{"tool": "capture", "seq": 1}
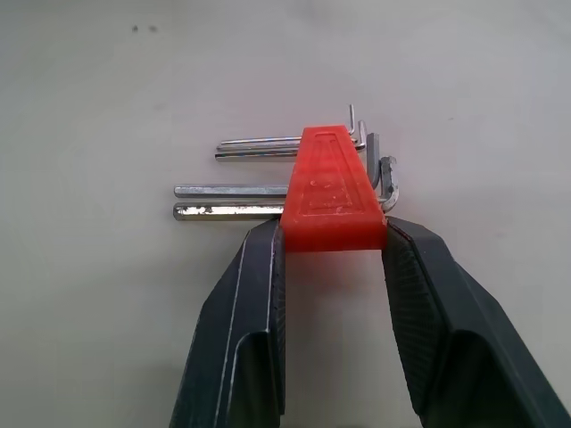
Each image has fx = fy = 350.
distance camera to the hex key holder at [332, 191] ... 0.10 metres
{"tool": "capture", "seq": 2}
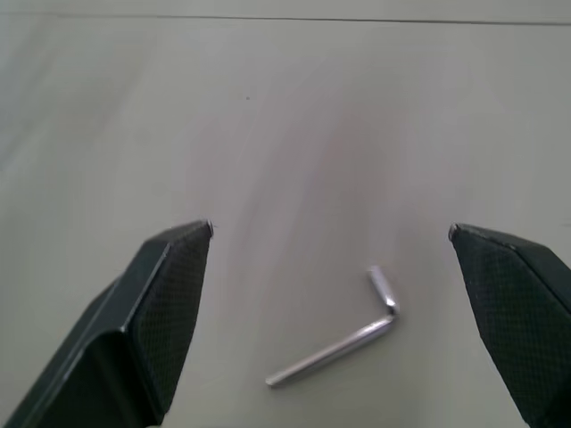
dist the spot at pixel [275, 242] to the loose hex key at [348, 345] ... 0.06 metres
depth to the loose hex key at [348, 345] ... 0.14 metres
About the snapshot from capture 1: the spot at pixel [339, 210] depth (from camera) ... 0.09 metres
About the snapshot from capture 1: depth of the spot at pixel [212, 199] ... 0.12 metres
